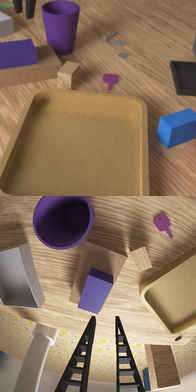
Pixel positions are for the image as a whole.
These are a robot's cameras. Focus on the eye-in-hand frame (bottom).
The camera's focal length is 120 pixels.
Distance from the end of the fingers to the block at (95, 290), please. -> The distance from the fingertips to the block at (95, 290) is 2.4in.
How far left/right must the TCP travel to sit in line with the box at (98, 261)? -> Centering the tool tip on the box at (98, 261) calls for a sideways translation of 0.6in to the left.
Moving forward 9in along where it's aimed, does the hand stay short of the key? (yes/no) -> No.
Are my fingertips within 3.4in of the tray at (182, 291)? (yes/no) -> No.
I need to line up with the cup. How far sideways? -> The off-center distance of the cup from the gripper centerline is 2.7in to the left.
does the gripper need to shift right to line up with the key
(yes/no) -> Yes.
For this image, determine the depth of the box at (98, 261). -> The estimated depth of the box at (98, 261) from the camera is 7.2in.
